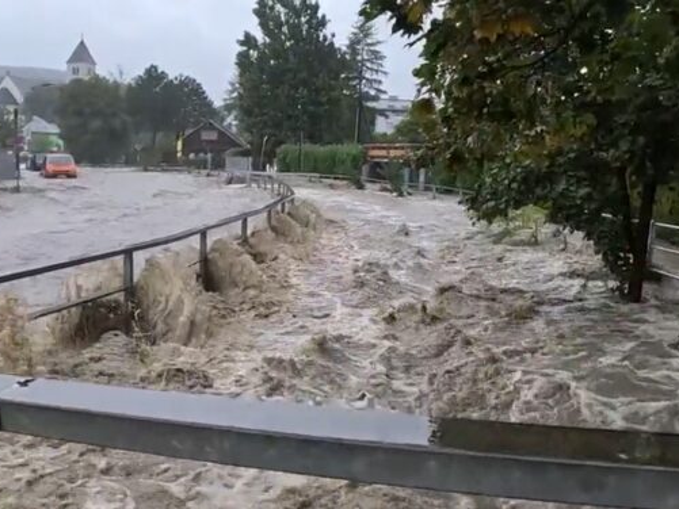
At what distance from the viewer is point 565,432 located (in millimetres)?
1822

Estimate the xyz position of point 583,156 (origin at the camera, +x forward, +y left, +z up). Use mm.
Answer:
(11612, -3122, 1261)

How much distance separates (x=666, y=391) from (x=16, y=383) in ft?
26.5

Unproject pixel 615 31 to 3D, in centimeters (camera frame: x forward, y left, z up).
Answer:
(730, -222, 180)

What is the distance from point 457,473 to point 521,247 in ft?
64.1

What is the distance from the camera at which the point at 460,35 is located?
6.10m

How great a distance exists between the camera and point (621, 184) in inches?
462

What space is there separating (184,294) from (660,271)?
312 inches

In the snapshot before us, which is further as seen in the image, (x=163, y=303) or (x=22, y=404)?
(x=163, y=303)

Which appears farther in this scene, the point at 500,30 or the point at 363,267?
the point at 363,267

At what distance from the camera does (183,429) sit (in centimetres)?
176

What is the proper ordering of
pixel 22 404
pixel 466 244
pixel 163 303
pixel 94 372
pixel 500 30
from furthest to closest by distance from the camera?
pixel 466 244 → pixel 163 303 → pixel 94 372 → pixel 500 30 → pixel 22 404

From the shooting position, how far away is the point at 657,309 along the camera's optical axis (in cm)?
1237

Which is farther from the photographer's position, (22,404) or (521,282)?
(521,282)

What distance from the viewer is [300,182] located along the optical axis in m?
53.5

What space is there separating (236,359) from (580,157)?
17.7ft

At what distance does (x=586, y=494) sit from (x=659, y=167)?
10004mm

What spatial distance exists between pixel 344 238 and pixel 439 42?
1561cm

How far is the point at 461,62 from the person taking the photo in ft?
21.0

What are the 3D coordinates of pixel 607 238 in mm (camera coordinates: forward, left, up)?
(12127, -3581, 208)

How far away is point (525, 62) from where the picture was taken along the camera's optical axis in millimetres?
7333

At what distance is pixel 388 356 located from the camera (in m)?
9.87

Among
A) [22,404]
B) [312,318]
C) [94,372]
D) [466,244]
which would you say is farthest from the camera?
[466,244]
